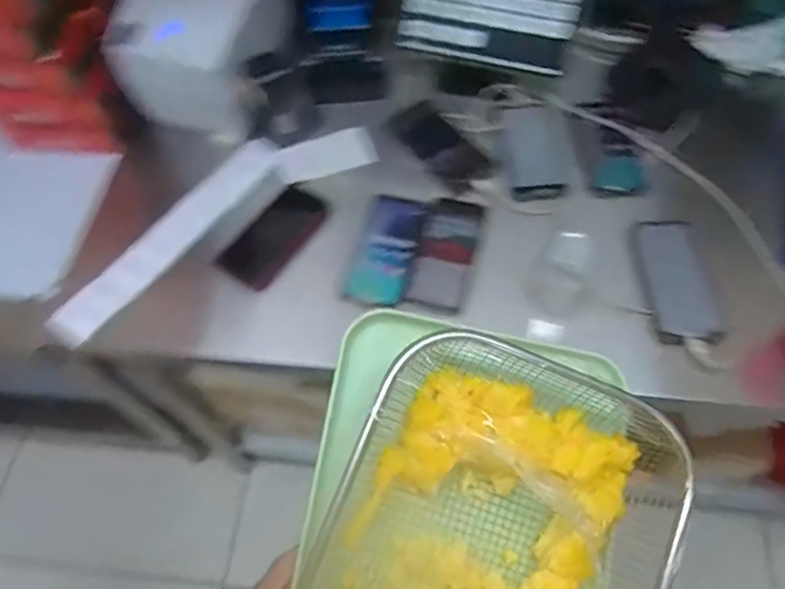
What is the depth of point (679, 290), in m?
0.746
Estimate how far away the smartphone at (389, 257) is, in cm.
78.8
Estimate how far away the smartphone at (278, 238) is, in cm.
82.2
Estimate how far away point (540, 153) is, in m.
0.866
